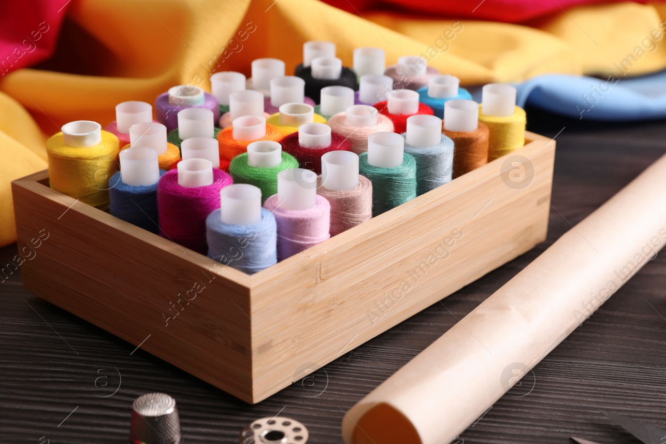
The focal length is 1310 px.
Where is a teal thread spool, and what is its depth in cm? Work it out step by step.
Position in the image: (389, 171)
Edge pixels: (382, 132), (393, 206)
Size in pixels = sqrt((393 - 382)**2 + (206 - 132)**2) = 75 px
Physical size ~ 3.2 cm
Depth = focal length * physical size / size in pixels = 1310 * 3.2 / 75 = 55.9 cm
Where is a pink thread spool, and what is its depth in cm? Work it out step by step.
Position in the image: (298, 213)
Edge pixels: (298, 169), (298, 252)
Size in pixels = 252 - 169 = 83 px
Physical size ~ 3.4 cm
Depth = focal length * physical size / size in pixels = 1310 * 3.4 / 83 = 53.7 cm
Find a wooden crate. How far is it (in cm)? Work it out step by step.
Position in the image: (290, 290)
Edge pixels: (29, 290), (543, 240)
Size in pixels = sqrt((543 - 29)**2 + (290 - 240)**2) = 516 px
Physical size ~ 21.6 cm
Depth = focal length * physical size / size in pixels = 1310 * 21.6 / 516 = 54.8 cm
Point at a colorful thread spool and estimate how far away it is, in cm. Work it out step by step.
Position in the image: (189, 201)
Edge pixels: (177, 243), (201, 159)
Size in pixels = sqrt((201 - 177)**2 + (243 - 159)**2) = 87 px
Physical size ~ 3.5 cm
Depth = focal length * physical size / size in pixels = 1310 * 3.5 / 87 = 52.7 cm
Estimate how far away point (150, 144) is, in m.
0.567
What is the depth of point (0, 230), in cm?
62.2
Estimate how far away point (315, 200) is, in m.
0.535
